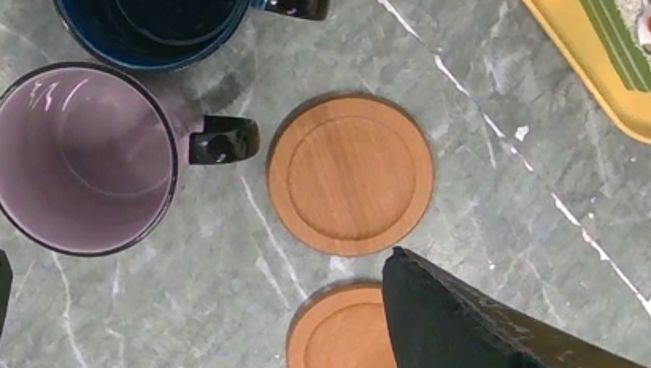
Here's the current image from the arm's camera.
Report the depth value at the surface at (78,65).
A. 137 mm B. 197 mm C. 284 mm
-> C
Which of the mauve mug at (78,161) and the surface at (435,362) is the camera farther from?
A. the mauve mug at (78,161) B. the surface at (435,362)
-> A
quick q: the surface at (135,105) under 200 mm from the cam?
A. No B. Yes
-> A
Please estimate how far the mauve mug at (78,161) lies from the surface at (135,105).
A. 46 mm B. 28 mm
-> A
